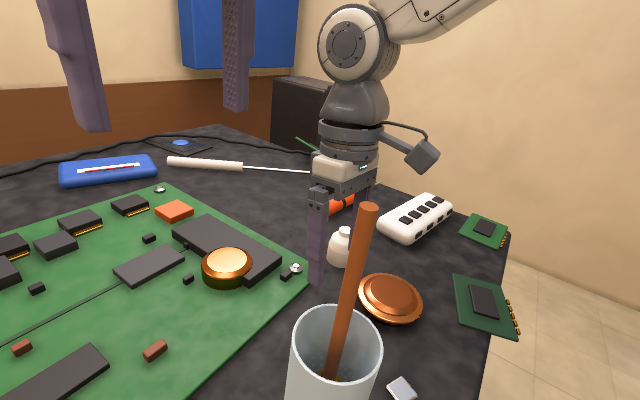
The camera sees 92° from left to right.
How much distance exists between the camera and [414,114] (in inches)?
83.22

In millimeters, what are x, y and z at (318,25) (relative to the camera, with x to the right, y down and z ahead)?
(-11, -1273, 2277)

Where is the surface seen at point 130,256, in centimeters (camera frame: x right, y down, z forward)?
(-35.3, 10.5, 58.1)

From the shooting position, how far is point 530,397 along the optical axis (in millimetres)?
1256

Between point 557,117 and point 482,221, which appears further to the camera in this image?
point 557,117

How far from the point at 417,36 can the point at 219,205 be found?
650 mm

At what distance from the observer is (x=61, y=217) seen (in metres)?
0.655

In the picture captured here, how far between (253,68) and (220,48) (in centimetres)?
46.8

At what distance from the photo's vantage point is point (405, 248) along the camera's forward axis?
73.3 centimetres

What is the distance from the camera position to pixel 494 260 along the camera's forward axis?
0.736 meters

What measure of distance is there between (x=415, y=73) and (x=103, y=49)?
172.4 centimetres

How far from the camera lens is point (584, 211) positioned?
1.774 meters

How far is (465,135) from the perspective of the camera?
1983 millimetres

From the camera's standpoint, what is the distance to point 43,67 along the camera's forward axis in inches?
50.83

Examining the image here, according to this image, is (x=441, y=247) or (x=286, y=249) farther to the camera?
(x=441, y=247)

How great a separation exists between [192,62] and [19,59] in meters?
0.703

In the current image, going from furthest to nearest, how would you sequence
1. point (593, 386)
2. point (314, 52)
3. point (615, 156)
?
point (314, 52) > point (615, 156) > point (593, 386)

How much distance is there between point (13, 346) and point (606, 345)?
86.76 inches

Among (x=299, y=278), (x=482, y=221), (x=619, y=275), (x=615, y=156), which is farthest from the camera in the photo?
(x=619, y=275)

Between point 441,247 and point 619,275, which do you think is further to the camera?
point 619,275

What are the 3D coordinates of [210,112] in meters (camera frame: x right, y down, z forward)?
(-0.718, -0.574, 2.046)

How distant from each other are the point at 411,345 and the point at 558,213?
1.853 metres

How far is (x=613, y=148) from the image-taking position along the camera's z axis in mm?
1615
